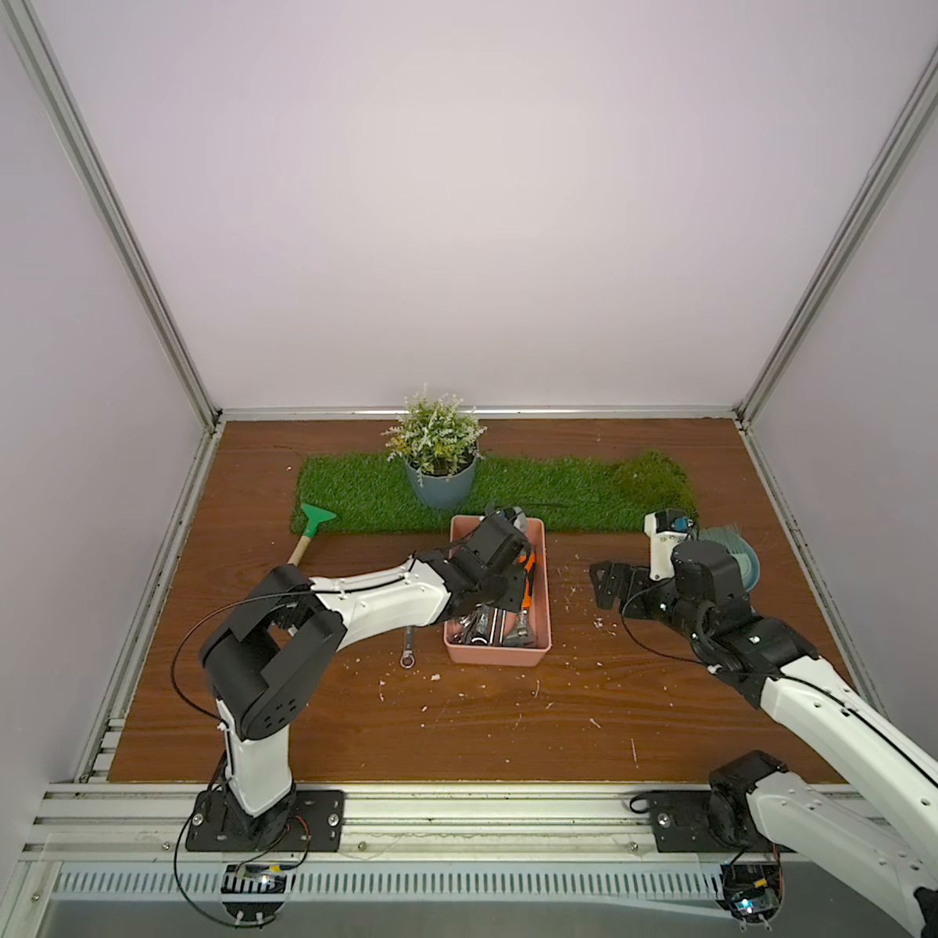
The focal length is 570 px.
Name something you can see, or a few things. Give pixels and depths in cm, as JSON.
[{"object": "potted plant in grey pot", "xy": [437, 436], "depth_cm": 94.7}]
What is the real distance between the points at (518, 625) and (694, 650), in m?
0.342
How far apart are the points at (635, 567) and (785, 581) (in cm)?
44.1
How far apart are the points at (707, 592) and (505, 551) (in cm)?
23.7
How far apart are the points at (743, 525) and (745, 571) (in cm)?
9.3
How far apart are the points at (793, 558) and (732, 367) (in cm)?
39.9
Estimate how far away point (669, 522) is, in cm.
72.6
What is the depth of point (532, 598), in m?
0.943
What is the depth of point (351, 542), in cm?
103.6
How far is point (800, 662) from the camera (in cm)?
54.6
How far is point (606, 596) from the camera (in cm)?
74.0
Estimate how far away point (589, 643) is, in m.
0.914
